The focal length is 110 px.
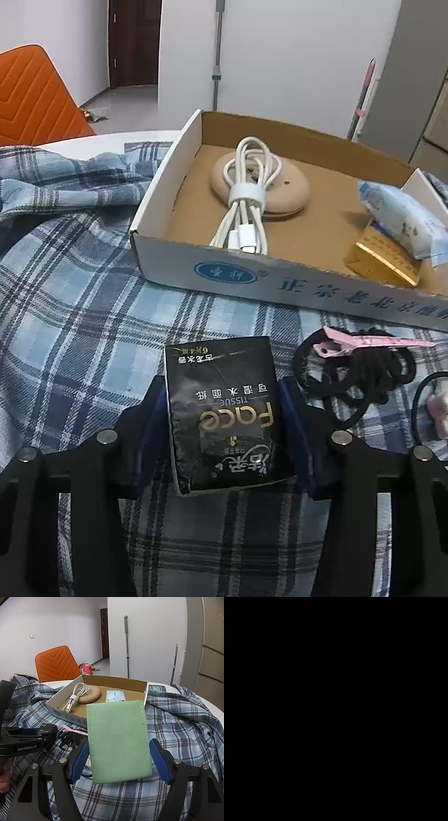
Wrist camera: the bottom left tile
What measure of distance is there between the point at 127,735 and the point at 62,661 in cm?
96.0

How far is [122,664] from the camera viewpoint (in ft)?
4.24

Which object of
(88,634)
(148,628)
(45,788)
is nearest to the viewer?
(45,788)

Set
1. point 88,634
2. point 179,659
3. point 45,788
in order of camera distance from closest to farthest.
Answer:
point 45,788
point 179,659
point 88,634

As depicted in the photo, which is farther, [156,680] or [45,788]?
[156,680]

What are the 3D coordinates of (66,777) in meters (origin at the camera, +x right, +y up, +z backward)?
(-0.035, -0.050, -0.062)

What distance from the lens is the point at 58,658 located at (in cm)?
77.7

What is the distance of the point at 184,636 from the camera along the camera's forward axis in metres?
0.78

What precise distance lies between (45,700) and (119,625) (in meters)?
1.22

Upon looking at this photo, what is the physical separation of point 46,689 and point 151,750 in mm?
376

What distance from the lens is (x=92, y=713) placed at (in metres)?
0.12

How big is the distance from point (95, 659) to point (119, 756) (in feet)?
12.47

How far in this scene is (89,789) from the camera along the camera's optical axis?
0.418 ft

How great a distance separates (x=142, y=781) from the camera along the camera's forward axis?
132 millimetres

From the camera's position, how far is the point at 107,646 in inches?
137.37

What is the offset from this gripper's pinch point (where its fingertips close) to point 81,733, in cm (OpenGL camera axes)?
(-6.9, -0.5, -6.6)

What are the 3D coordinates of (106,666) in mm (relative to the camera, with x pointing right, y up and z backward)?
(-185, 1295, -3081)

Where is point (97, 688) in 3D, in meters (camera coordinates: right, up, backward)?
(-0.046, 0.063, -0.325)

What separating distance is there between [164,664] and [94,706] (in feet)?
4.29

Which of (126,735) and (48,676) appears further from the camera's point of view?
(48,676)

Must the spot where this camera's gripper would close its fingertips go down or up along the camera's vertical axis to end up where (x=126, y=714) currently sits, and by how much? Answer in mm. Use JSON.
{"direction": "up", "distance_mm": 34}

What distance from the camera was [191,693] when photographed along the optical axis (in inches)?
11.83

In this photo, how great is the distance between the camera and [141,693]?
316mm

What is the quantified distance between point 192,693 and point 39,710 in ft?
1.75

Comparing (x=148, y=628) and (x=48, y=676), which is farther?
(x=148, y=628)

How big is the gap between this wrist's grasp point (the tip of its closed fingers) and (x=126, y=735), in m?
0.02

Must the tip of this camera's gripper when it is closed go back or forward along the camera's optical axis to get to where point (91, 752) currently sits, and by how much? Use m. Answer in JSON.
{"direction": "back", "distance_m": 0.019}
